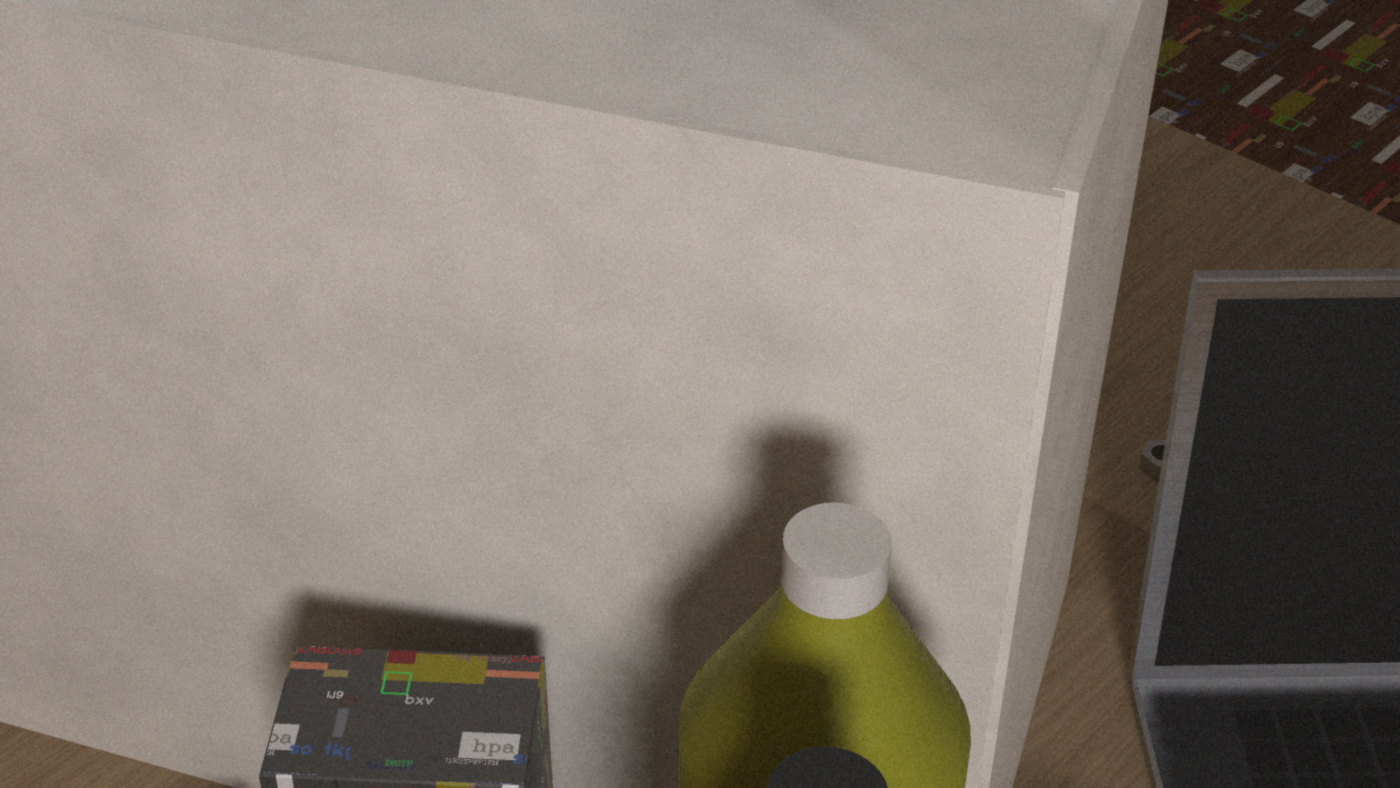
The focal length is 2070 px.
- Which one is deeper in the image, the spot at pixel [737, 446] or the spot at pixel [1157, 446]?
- The spot at pixel [1157, 446] sits farther back.
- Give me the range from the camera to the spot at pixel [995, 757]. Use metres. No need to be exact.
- Roughly 0.74 metres.
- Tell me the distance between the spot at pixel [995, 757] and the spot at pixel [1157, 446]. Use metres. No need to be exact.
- 0.35 metres
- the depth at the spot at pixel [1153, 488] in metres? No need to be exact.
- I'd say 1.04 metres.
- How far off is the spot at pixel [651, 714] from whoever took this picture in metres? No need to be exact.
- About 0.77 metres.
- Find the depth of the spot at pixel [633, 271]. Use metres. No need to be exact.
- Approximately 0.64 metres.
